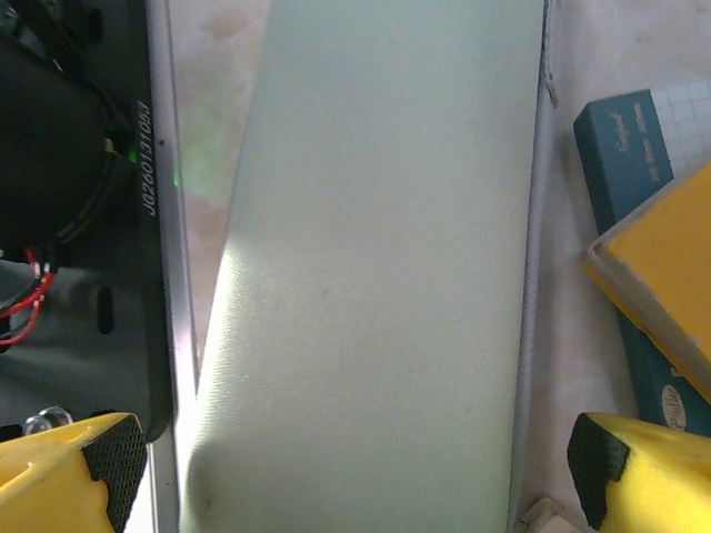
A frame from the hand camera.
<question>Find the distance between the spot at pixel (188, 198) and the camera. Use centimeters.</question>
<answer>15.6</answer>
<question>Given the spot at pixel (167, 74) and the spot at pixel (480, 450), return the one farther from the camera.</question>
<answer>spot at pixel (167, 74)</answer>
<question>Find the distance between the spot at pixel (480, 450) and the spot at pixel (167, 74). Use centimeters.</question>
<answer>16.8</answer>
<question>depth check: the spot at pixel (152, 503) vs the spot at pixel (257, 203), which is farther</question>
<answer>spot at pixel (152, 503)</answer>
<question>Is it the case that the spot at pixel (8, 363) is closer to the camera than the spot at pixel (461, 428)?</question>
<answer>No.</answer>
